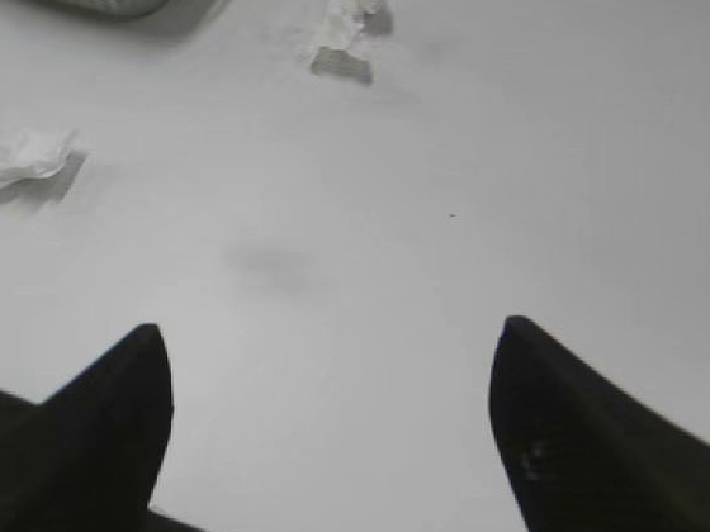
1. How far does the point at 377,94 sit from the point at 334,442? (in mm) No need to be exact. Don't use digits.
Two hundred forty-one millimetres
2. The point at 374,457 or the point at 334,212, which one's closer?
The point at 374,457
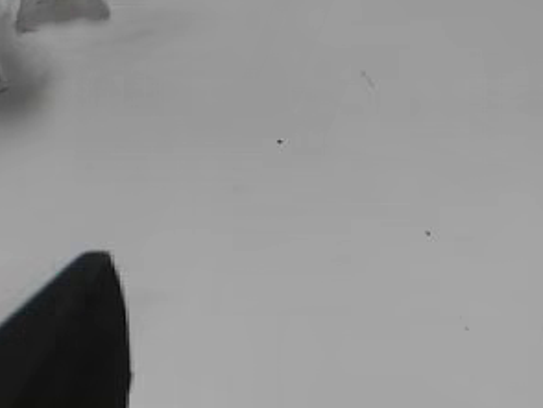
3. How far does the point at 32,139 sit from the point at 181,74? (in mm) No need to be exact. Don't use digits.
Seventy-three millimetres
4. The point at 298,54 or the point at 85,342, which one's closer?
The point at 85,342
